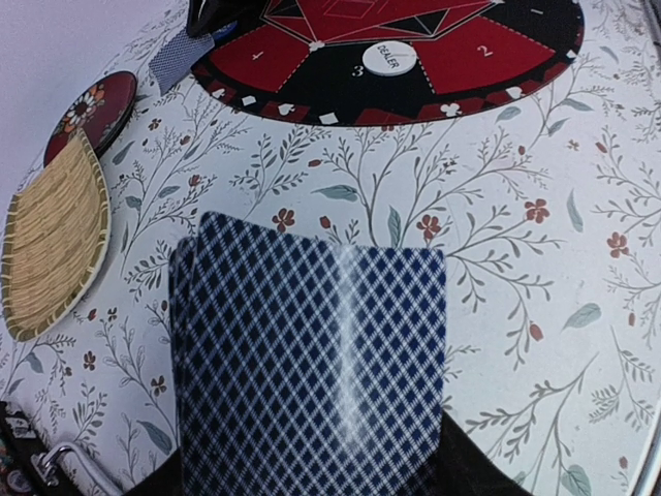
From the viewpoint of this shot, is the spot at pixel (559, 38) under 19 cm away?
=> no
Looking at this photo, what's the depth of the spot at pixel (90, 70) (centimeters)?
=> 40.4 cm
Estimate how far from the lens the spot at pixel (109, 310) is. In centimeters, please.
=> 24.2 cm
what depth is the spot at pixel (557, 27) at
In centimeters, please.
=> 25.6 cm
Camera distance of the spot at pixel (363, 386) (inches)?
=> 2.7 in
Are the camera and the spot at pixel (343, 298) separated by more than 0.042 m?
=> yes
